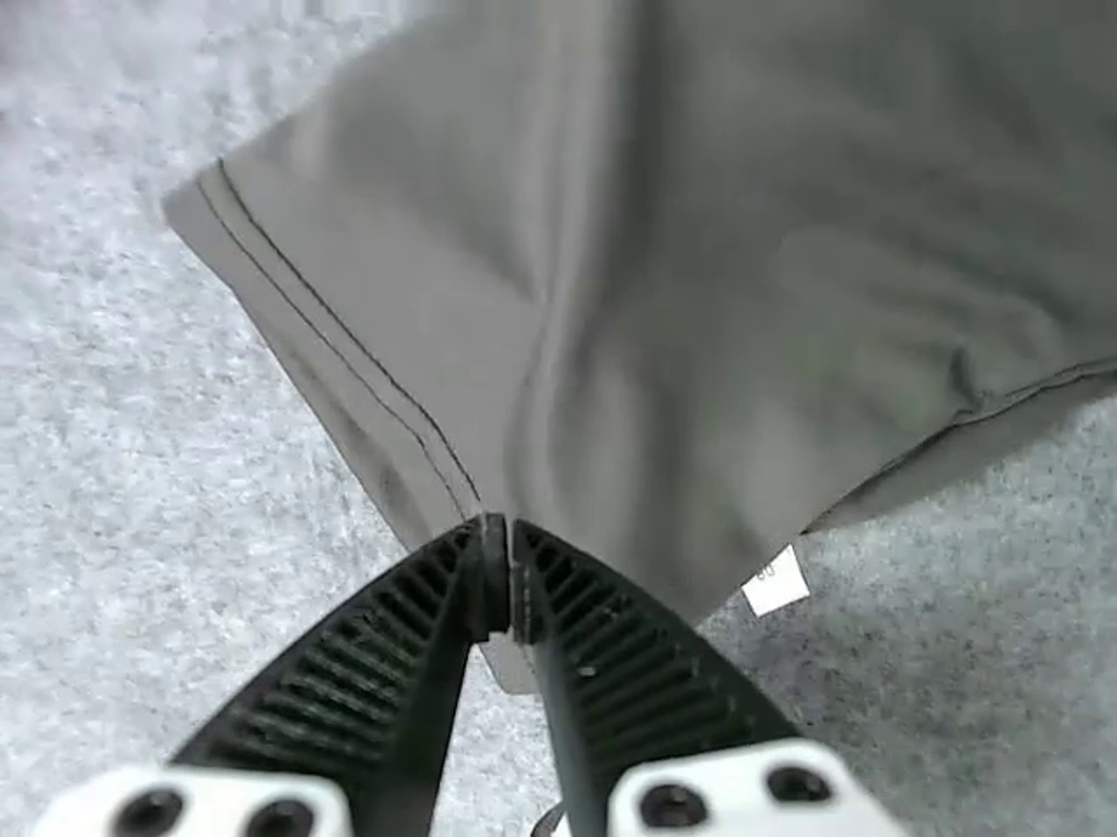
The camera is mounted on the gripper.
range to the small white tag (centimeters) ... 22
